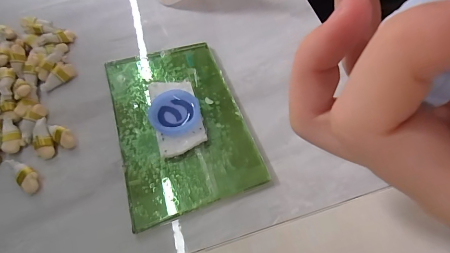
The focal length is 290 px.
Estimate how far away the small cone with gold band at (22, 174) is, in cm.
14.3
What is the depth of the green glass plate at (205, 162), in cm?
16.1
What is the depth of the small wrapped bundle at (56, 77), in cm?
17.1
